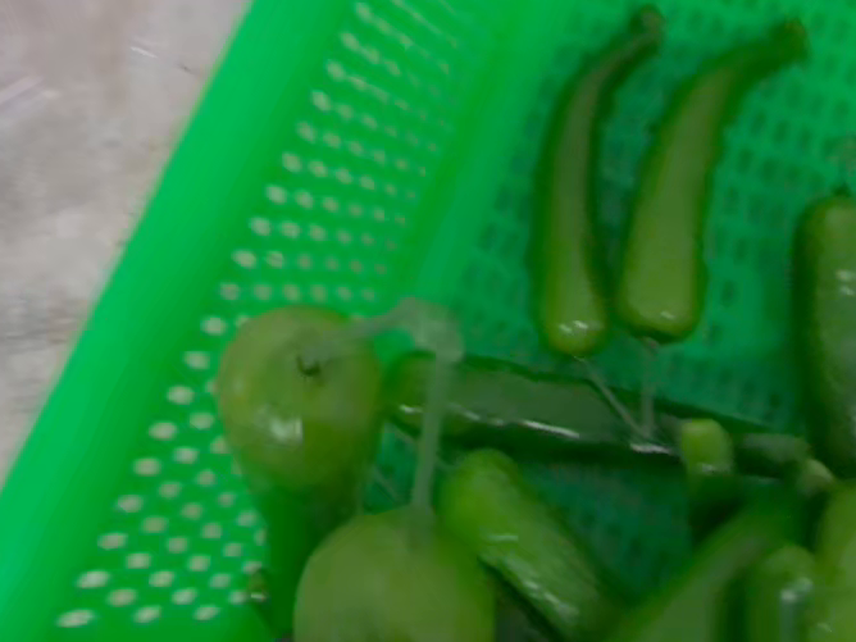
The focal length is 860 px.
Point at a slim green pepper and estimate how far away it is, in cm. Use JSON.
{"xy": [659, 300], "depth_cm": 21.3}
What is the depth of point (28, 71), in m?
0.312
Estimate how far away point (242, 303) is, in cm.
19.1
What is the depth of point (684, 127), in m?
0.229
